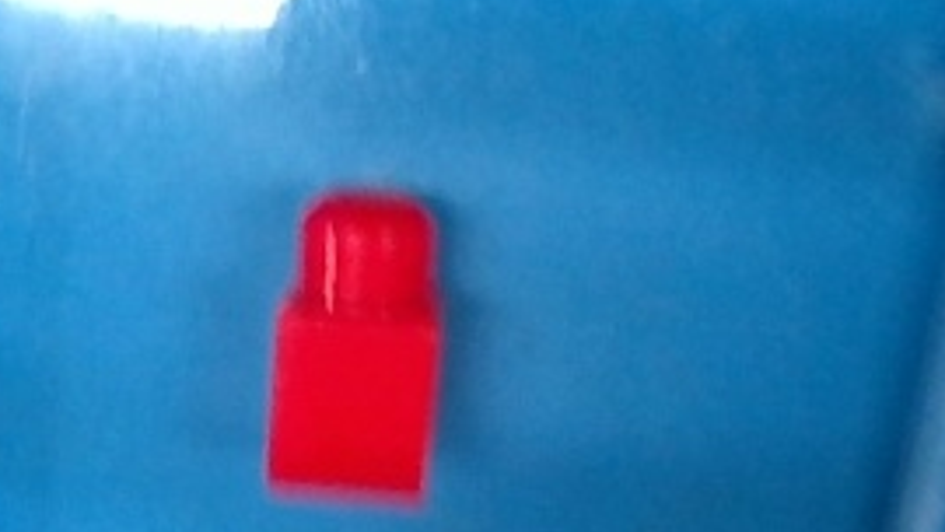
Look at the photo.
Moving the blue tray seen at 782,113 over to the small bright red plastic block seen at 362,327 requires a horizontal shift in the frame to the left.
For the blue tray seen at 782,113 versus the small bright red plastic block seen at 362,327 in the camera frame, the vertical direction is up.
